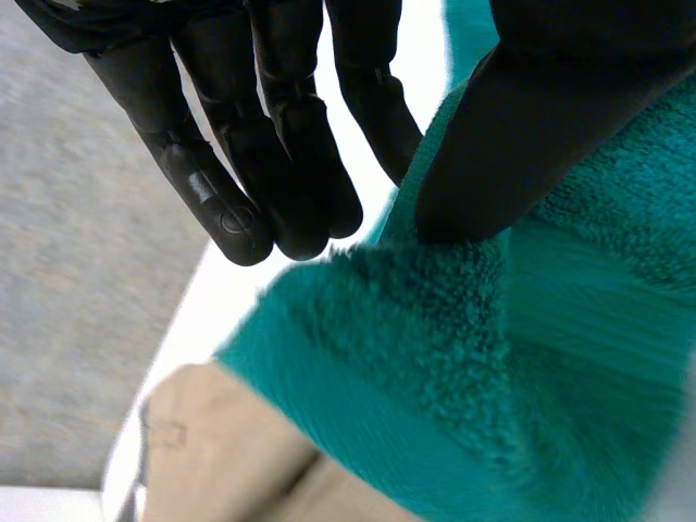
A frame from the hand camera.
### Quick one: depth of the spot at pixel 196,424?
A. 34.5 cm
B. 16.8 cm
A

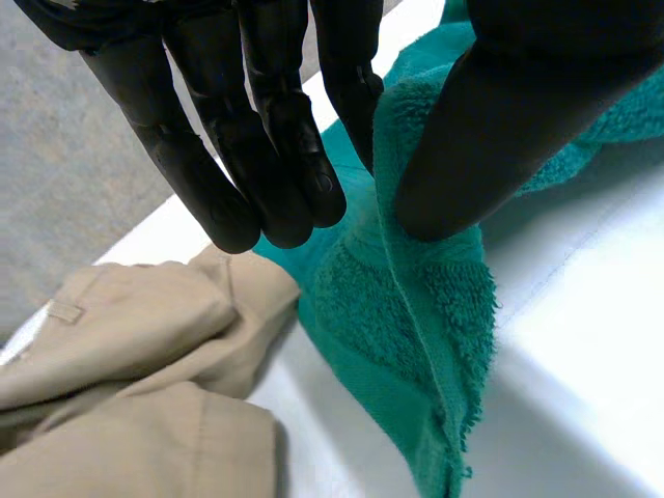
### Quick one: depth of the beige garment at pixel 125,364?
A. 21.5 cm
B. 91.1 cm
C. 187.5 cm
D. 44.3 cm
A

